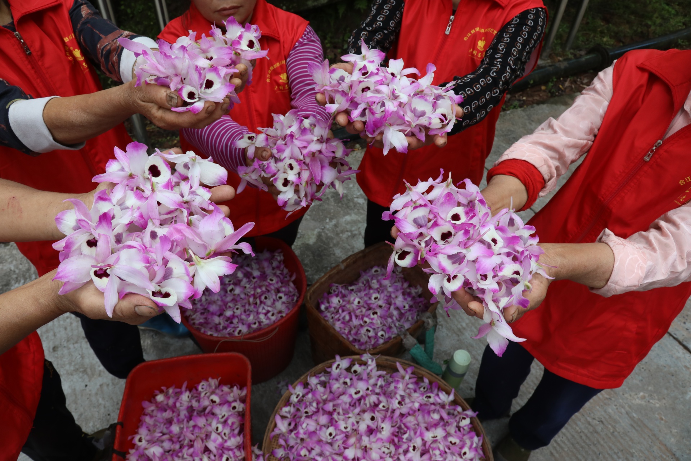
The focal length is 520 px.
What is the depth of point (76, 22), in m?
0.951
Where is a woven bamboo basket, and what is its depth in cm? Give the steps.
Pixel: (349, 275)
Edges: (311, 345), (419, 267)
Span in pixels = √((419 - 311)² + (345 - 267)²) = 133 px
Real span ≈ 33.0 cm
Depth = focal length · real span / span in pixels = 520 · 33.0 / 133 = 129.0 cm
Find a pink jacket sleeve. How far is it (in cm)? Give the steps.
Pixel: (564, 133)
Edges: (534, 165), (613, 64)
Span in pixels = √((613 - 534)² + (165 - 64)²) = 128 px
Real span ≈ 22.3 cm
Depth = focal length · real span / span in pixels = 520 · 22.3 / 128 = 90.6 cm
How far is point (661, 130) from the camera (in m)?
0.824
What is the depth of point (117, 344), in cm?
123.0
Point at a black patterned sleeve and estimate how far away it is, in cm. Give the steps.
Pixel: (500, 66)
Edges: (452, 134), (542, 8)
Span in pixels = √((542 - 452)² + (134 - 8)²) = 155 px
Real span ≈ 29.4 cm
Depth = focal length · real span / span in pixels = 520 · 29.4 / 155 = 98.6 cm
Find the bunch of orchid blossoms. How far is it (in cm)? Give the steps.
Pixel: (150, 231)
Edges: (60, 258), (252, 222)
Span in pixels = √((252 - 60)² + (258 - 222)²) = 195 px
Real span ≈ 27.4 cm
Depth = focal length · real span / span in pixels = 520 · 27.4 / 195 = 73.1 cm
